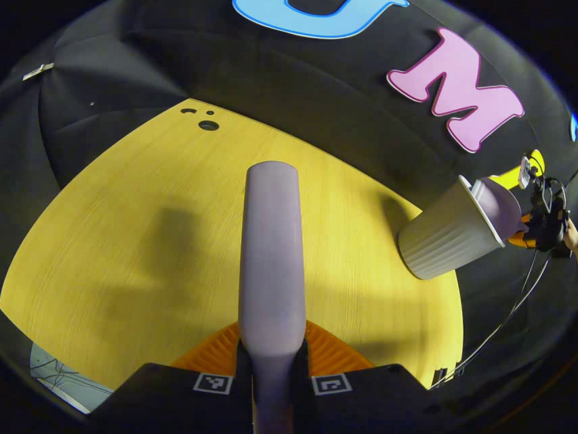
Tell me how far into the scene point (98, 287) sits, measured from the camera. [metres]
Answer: 0.19 m
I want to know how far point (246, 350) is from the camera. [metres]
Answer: 0.09 m
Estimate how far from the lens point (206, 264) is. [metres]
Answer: 0.29 m
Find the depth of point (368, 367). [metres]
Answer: 0.07 m
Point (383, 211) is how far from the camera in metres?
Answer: 0.60 m
